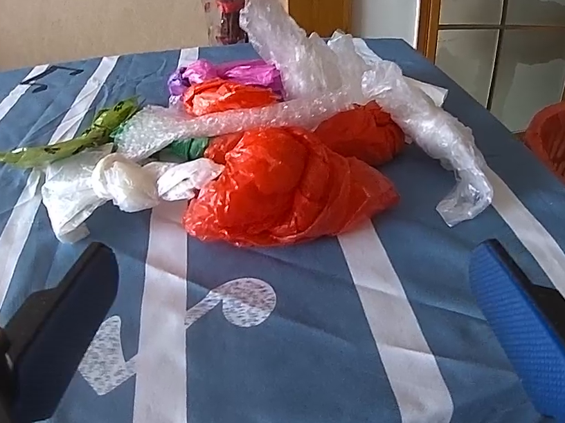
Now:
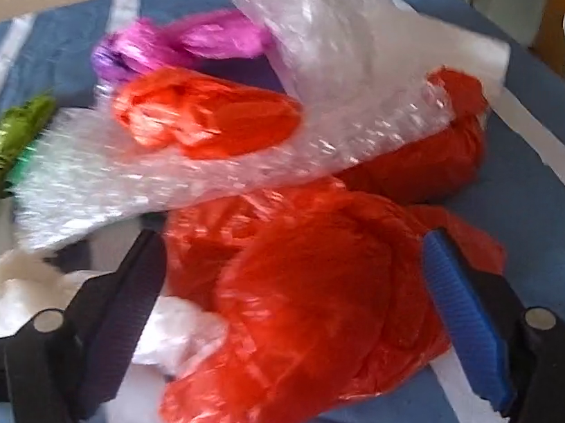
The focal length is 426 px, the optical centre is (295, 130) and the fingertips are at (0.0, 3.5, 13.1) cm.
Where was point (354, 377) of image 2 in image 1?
[285, 217]
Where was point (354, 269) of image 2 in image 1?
[284, 149]
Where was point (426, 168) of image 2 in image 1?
[355, 141]
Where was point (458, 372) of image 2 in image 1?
[353, 247]
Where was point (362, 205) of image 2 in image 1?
[295, 128]
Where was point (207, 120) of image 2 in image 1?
[229, 92]
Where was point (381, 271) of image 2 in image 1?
[299, 154]
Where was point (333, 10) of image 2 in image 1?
[313, 57]
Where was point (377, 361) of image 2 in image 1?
[297, 208]
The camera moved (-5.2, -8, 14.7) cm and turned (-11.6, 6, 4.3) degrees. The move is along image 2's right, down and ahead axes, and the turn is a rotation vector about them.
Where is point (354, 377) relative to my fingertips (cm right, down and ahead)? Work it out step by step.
Same point in image 1: (285, 217)
Lens distortion: too large to triangulate
Depth ≈ 12.5 cm
Right of the camera ≈ 2.0 cm
Down from the camera ≈ 8.4 cm
From the fingertips = (right, down, depth) - fingertips = (2.0, 8.4, 12.5) - (0.0, 3.5, 13.1) = (2.0, 4.9, -0.6) cm
If I closed now, would that point be between the fingertips? no
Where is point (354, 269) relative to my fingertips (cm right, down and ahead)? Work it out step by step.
Same point in image 1: (284, 149)
Lens distortion: small
Corrected for the turn = (284, 149) rotated by (11.6, -6, -4.3) degrees = (237, 64)
Shift in y = 64 - 269 = -205 px
Pixels from centre = 64 - 130 = -66 px
Depth = (focal length × move down - pixels from centre × move ahead) / shift = (426 × (-8) - (-66) × 14.7) / (-205) = (-3408 - (-970.2)) / (-205) = -2437.8 / (-205) = 11.9 cm
Right of the camera ≈ 1.7 cm
Down from the camera ≈ 4.1 cm
From the fingertips = (right, down, depth) - fingertips = (1.7, 4.1, 11.9) - (0.0, 3.5, 13.1) = (1.7, 0.6, -1.2) cm
If I closed now, would that point be between the fingertips? yes
